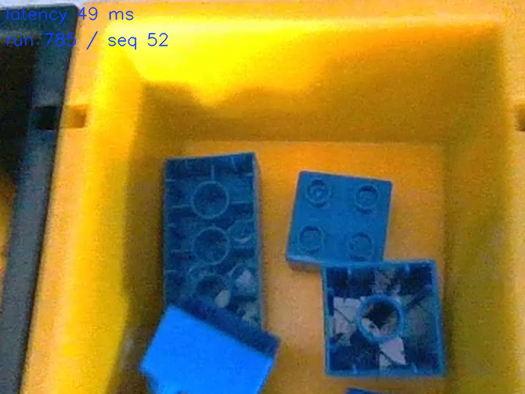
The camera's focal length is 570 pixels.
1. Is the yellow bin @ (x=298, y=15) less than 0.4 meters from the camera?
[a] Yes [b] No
[a] Yes
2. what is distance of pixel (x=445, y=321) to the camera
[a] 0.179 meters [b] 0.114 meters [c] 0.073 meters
[a] 0.179 meters
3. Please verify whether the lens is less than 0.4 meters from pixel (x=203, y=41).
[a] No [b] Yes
[b] Yes
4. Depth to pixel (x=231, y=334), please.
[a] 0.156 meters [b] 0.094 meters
[a] 0.156 meters
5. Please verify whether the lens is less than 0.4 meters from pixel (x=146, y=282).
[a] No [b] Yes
[b] Yes
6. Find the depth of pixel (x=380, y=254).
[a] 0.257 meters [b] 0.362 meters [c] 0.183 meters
[c] 0.183 meters
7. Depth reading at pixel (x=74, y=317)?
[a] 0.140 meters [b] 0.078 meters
[a] 0.140 meters
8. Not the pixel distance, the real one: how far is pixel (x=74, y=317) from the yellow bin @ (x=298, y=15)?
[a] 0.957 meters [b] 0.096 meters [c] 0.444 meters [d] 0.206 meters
[b] 0.096 meters
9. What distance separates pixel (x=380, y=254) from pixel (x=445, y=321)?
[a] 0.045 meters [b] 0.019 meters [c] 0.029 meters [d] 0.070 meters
[c] 0.029 meters
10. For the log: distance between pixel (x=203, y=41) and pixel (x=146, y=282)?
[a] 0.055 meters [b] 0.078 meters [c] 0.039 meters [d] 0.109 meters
[b] 0.078 meters
